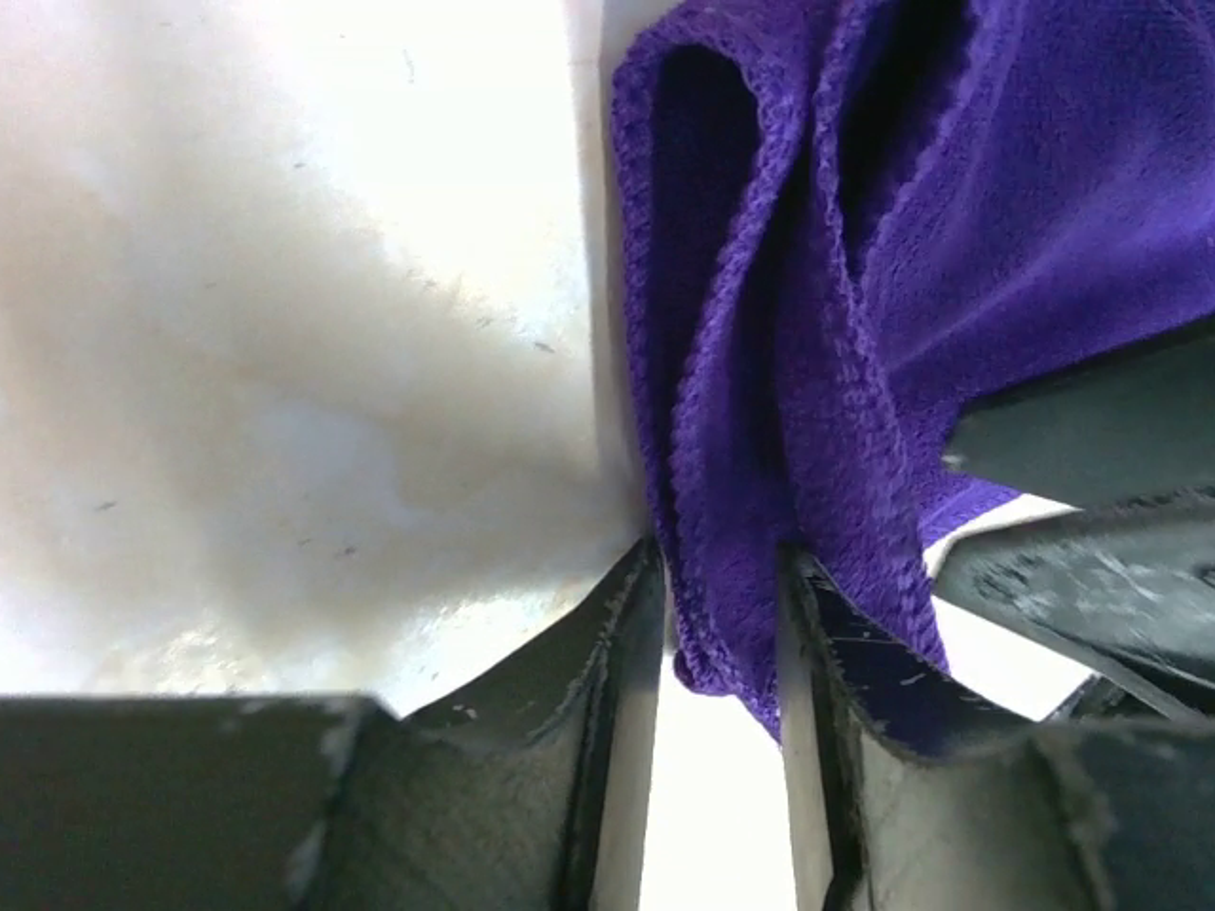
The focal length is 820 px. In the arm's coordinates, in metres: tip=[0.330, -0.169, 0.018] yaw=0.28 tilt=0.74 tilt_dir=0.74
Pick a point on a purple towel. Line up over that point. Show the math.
Purple towel: at (952, 190)
Going straight down, the gripper lands at: (716, 561)
Gap right in the picture ≈ 0.048 m
Gap up in the picture ≈ 0.059 m
Picture right, in the arm's axes = (cos(yaw), sin(yaw)) = (cos(0.28), sin(0.28)) = (0.961, 0.276)
Picture up, in the arm's axes = (-sin(yaw), cos(yaw)) = (-0.276, 0.961)
Move = gap right · picture right + gap up · picture up = 0.048 · (0.961, 0.276) + 0.059 · (-0.276, 0.961) = (0.030, 0.070) m
Goal = tip + move = (0.330, -0.169) + (0.030, 0.070) = (0.360, -0.099) m
Length of the move = √(0.030² + 0.070²) = 0.076 m
Already lined up (within 0.02 m)? 0.076 ≥ 0.02, so no
